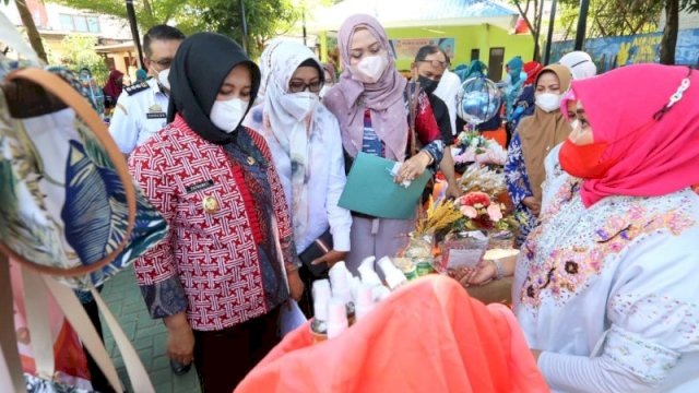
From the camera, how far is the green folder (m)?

1.75

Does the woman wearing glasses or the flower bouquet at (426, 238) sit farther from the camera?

woman wearing glasses

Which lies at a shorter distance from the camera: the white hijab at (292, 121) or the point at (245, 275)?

point at (245, 275)

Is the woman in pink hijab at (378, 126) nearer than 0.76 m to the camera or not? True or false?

False

